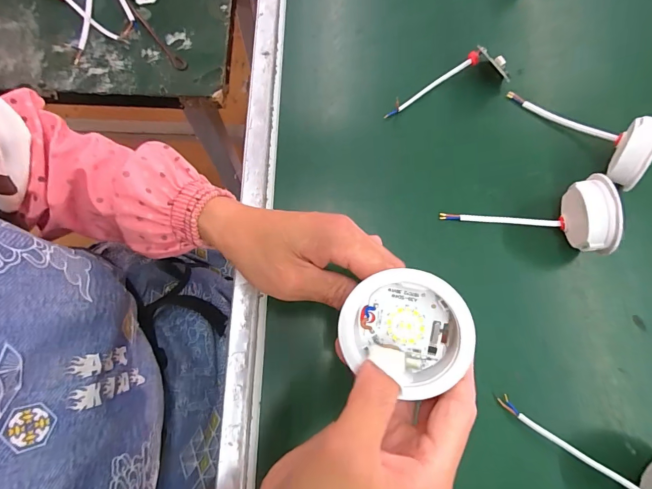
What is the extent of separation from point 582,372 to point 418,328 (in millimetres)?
217

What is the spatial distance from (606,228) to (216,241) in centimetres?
32.5

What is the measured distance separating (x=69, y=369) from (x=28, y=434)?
0.037 m

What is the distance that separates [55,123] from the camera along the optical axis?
30.1 centimetres

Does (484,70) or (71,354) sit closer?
(71,354)

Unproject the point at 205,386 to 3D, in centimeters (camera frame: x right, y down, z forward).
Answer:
(-12.2, 14.4, 37.2)

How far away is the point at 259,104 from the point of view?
0.389 m

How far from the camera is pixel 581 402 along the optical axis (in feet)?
1.060

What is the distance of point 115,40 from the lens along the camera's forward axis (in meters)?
0.433

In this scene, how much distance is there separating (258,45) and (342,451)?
40.2cm

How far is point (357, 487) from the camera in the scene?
0.521 ft

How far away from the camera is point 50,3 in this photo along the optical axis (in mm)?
445

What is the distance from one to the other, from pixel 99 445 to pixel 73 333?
7.2cm

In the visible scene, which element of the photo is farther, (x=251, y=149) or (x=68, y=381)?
(x=251, y=149)

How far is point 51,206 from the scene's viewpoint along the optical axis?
0.278 m

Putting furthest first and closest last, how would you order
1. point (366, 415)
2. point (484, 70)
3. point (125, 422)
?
point (484, 70), point (125, 422), point (366, 415)

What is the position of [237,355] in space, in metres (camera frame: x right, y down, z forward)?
(-0.078, 0.098, 0.324)

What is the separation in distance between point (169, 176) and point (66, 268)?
0.290 feet

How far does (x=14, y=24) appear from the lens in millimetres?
437

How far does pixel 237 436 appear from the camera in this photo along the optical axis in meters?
0.308

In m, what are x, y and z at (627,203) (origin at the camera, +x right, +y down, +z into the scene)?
(0.383, -0.052, 0.467)

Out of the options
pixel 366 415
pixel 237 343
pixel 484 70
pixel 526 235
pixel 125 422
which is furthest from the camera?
pixel 484 70

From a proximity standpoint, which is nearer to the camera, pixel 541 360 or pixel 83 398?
pixel 83 398
